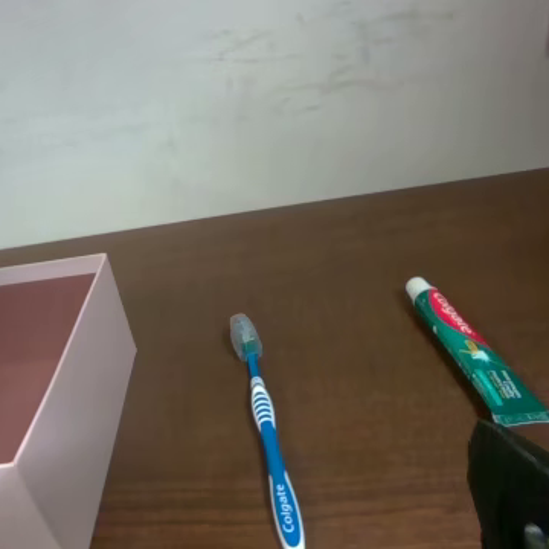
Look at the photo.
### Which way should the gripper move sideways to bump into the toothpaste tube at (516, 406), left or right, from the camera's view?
Right

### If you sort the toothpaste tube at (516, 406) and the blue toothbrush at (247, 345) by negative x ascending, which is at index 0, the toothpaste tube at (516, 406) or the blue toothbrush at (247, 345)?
The toothpaste tube

